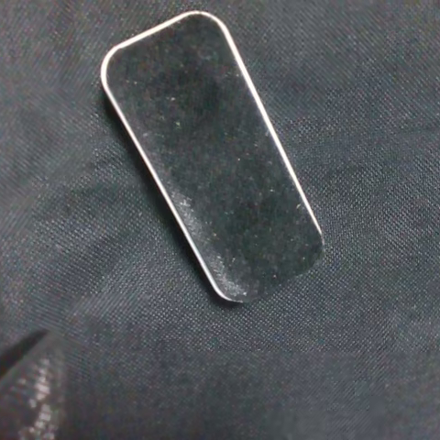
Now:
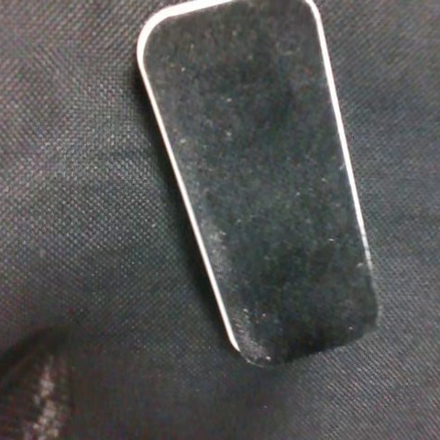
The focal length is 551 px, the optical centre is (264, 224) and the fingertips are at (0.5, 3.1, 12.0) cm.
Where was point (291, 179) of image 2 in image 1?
[231, 149]
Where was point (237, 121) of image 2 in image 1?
[182, 113]
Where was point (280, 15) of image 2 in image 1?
[196, 32]
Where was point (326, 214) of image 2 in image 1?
[264, 171]
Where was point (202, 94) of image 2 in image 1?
[152, 98]
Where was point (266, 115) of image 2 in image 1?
[202, 105]
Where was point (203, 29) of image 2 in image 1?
[144, 52]
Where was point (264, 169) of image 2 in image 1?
[209, 145]
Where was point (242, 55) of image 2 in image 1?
[175, 65]
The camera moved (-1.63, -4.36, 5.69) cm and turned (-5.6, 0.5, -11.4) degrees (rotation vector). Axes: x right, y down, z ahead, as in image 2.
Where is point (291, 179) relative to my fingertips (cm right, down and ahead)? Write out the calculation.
In image 1: (231, 149)
Lens distortion: small
Without the rotation = (231, 149) rotated by (5.6, -0.5, 11.4) degrees = (247, 88)
Disparity in y = 88 - 179 = -91 px
Pixels from centre = 88 - 224 = -136 px
Depth = (focal length · move down - pixels from centre · move ahead) / disparity = (551 · (-4.36) - (-136) · 5.69) / (-91) = (-2402.36 - (-773.84)) / (-91) = -1628.52 / (-91) = 17.9 cm
Right of the camera = (x - centre x) · depth / focal length = (291 - 264) · 17.9 / 551 = 0.9 cm
Down from the camera = (y - centre y) · depth / focal length = (179 - 224) · 17.9 / 551 = -1.5 cm
From the fingertips = (right, down, depth) - fingertips = (0.9, -1.5, 17.9) - (0.5, 3.1, 12.0) = (0.4, -4.6, 5.9) cm
Would closing now pinch that exact spot? no
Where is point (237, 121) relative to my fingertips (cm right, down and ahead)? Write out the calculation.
In image 1: (182, 113)
Lens distortion: small
Without the rotation = (182, 113) rotated by (5.6, -0.5, 11.4) degrees = (205, 41)
Disparity in y = 41 - 121 = -80 px
Pixels from centre = 41 - 224 = -183 px
Depth = (focal length · move down - pixels from centre · move ahead) / disparity = (551 · (-4.36) - (-183) · 5.69) / (-80) = (-2402.36 - (-1041.27)) / (-80) = -1361.09 / (-80) = 17.0 cm
Right of the camera = (x - centre x) · depth / focal length = (237 - 264) · 17.0 / 551 = -0.8 cm
Down from the camera = (y - centre y) · depth / focal length = (121 - 224) · 17.0 / 551 = -3.2 cm
From the fingertips = (right, down, depth) - fingertips = (-0.8, -3.2, 17.0) - (0.5, 3.1, 12.0) = (-1.3, -6.3, 5.0) cm
Would closing now pinch that exact spot? no
